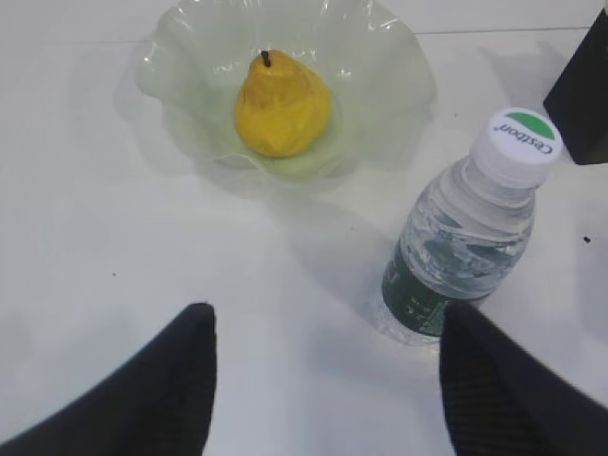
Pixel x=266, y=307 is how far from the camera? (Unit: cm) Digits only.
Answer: 35.6
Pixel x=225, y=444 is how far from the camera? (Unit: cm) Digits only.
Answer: 31.2
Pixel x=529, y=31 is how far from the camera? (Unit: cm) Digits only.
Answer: 52.6
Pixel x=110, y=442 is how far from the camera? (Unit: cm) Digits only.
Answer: 7.1
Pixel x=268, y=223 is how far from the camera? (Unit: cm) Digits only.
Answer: 38.8
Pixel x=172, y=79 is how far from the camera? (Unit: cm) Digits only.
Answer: 40.4
